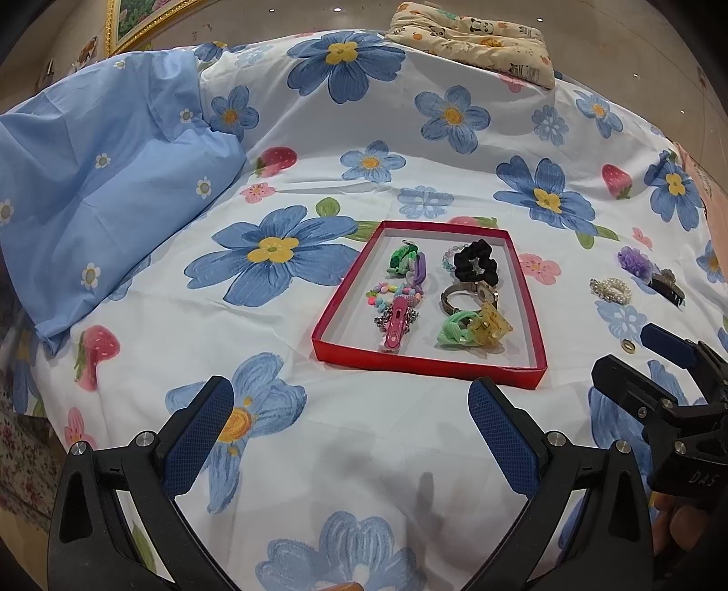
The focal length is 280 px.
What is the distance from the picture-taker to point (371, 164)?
57.3 cm

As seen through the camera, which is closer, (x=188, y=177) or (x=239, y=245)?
(x=239, y=245)

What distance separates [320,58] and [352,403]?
2.289 ft

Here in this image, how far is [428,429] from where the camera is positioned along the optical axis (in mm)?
162

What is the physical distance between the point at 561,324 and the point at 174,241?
63.0 centimetres

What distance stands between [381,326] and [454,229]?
0.236 m

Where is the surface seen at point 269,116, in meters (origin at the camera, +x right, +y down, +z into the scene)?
(-0.205, -0.459, 0.575)

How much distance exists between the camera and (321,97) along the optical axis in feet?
1.721

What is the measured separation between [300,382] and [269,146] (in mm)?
641

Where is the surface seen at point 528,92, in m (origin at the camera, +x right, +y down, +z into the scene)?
(0.429, -0.502, 0.435)

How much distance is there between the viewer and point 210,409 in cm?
8.4

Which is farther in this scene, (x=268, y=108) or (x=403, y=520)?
(x=268, y=108)

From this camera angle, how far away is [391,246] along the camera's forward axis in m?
0.419

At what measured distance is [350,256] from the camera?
40.0 cm

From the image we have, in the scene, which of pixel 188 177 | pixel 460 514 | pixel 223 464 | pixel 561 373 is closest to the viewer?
pixel 460 514

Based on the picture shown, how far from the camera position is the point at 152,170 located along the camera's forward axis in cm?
44.2

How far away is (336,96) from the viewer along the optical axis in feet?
1.706

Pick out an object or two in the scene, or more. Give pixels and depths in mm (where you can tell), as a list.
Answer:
- light blue pillow (91, 182)
- red tray (527, 377): 190 mm
- black clip (669, 288)
- watch (468, 294): 317 mm
- pearl bracelet (611, 290)
- pink hair clip (397, 325): 270 mm
